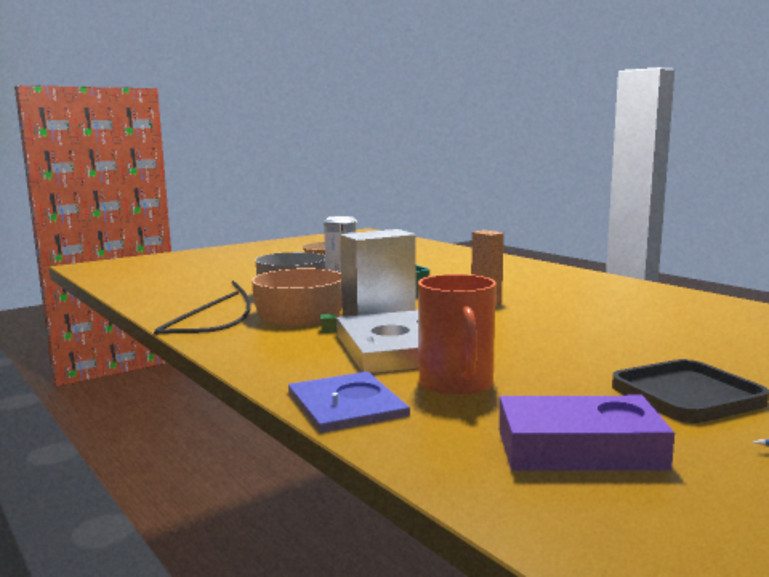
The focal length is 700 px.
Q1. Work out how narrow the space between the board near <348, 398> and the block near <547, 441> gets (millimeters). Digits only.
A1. 90

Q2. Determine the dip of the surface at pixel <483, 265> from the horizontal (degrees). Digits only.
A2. 90

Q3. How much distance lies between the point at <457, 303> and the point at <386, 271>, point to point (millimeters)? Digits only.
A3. 281

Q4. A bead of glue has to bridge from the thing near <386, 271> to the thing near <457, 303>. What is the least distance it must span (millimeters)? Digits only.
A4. 196

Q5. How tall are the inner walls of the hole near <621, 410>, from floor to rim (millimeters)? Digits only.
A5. 7

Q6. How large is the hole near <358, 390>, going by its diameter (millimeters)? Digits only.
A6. 47

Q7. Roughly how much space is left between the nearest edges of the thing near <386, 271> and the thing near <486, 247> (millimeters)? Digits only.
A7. 130

